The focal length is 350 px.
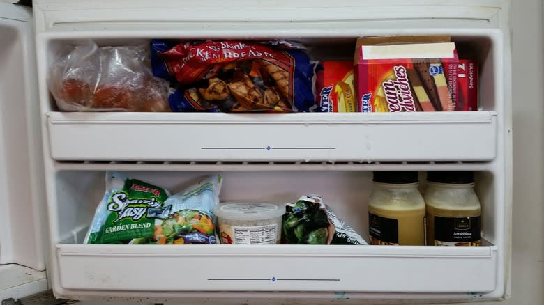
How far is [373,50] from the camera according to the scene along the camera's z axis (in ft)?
2.44

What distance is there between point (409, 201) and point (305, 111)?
1.02 feet

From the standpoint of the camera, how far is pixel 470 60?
0.77 metres

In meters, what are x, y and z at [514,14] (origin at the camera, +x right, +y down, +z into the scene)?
(0.63, -0.36, 0.90)

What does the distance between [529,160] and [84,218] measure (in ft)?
3.79

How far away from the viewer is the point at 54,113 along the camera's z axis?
2.44 feet

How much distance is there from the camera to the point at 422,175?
889 millimetres

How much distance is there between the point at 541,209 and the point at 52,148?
3.91ft

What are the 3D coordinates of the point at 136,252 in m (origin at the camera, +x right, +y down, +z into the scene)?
(-0.29, 0.22, 0.75)

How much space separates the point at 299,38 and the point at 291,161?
0.27 metres

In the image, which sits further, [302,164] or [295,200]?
[295,200]

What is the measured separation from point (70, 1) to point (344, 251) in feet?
2.79

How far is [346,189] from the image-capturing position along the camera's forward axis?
90 centimetres

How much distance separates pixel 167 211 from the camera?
2.64 feet

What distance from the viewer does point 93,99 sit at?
725 millimetres

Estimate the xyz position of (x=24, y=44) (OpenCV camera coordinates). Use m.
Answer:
(-0.60, -0.26, 0.84)

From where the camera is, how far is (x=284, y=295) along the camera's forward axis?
2.55 feet

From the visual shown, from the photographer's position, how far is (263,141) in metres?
0.73

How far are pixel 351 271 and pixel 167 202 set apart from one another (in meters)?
0.45

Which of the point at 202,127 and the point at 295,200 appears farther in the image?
the point at 295,200
